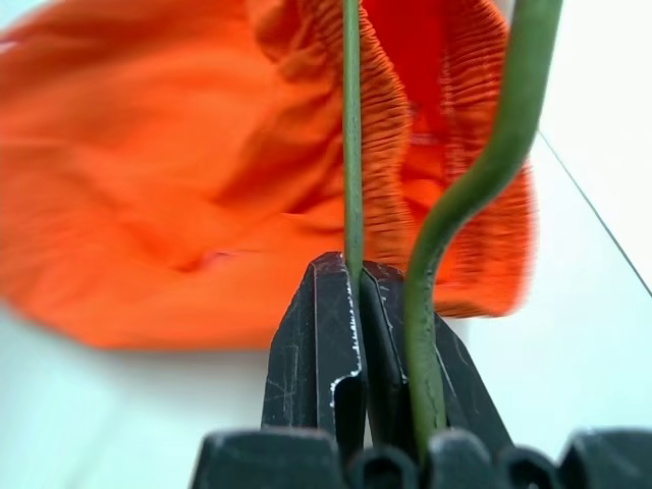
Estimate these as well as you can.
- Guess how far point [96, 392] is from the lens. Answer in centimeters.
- Approximately 17 cm.
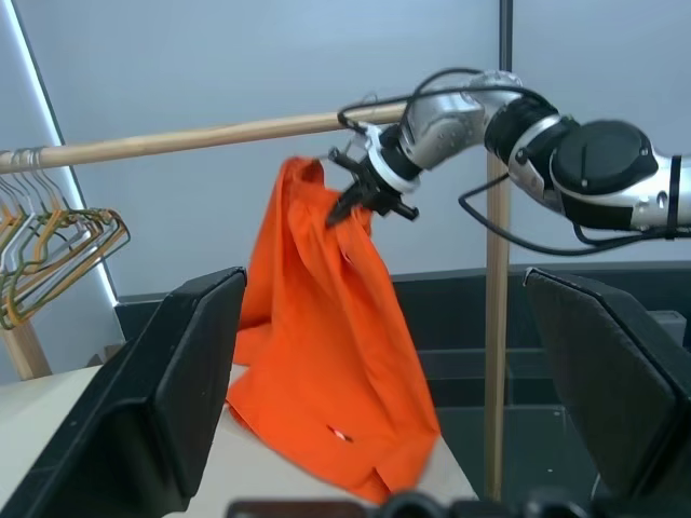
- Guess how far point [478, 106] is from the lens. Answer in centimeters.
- Approximately 38 cm.
